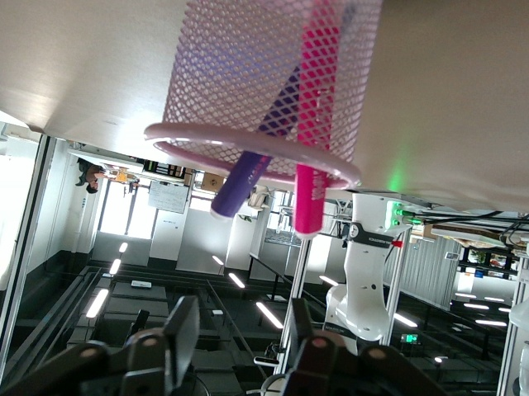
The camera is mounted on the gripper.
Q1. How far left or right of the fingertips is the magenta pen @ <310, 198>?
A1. Right: 2.9 centimeters

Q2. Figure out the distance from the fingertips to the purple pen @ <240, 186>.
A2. Roughly 7.6 centimeters

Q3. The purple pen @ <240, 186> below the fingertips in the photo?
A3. No

